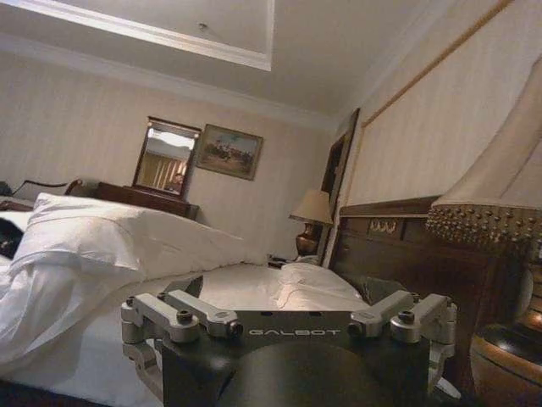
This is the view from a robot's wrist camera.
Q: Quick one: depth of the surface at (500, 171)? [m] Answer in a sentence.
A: From the lens, the surface at (500, 171) is about 0.45 m away.
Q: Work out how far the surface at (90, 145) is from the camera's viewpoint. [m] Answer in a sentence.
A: The camera is separated from the surface at (90, 145) by 4.33 m.
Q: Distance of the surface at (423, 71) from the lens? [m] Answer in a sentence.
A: Looking through the camera, the surface at (423, 71) is about 1.84 m away.
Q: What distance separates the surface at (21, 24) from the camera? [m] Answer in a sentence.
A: Looking through the camera, the surface at (21, 24) is about 3.84 m away.
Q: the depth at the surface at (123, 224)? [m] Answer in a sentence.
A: Along the camera's viewing axis, the surface at (123, 224) is 1.06 m out.
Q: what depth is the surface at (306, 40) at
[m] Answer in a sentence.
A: In camera coordinates, the surface at (306, 40) has a depth of 2.78 m.
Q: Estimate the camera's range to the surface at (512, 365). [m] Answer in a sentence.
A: In this image, the depth of the surface at (512, 365) is roughly 0.46 m.
